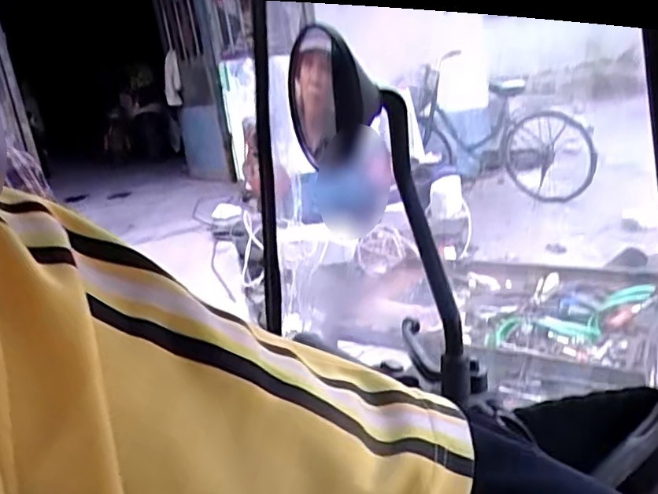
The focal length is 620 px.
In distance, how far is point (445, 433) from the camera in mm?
261

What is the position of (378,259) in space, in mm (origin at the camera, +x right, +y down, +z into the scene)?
(212, 52, 2651)

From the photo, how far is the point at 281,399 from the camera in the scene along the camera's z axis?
227 mm

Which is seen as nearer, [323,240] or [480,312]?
[480,312]

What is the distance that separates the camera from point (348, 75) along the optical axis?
0.423 m

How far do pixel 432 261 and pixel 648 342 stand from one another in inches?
31.74

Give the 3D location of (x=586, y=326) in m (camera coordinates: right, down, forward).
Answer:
(0.474, 0.147, 1.133)

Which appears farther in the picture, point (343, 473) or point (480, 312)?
point (480, 312)

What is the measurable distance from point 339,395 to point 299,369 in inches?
0.85

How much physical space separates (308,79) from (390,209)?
2.240m

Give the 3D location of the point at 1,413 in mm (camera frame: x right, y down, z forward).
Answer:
(-99, 50, 187)

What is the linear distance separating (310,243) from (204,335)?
2.343m

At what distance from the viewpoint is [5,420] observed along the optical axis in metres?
0.187

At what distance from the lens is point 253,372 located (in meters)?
0.227

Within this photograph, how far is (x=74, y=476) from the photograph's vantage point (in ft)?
0.647

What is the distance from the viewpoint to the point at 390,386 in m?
0.276

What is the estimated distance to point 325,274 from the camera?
2633 millimetres

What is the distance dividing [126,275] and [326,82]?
294 millimetres

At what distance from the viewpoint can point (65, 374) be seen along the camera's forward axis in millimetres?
194

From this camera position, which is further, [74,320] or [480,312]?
[480,312]

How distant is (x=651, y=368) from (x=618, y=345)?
0.234 ft

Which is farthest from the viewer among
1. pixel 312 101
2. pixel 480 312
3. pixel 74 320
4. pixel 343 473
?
pixel 480 312

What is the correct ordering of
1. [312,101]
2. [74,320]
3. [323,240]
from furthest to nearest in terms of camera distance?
[323,240]
[312,101]
[74,320]
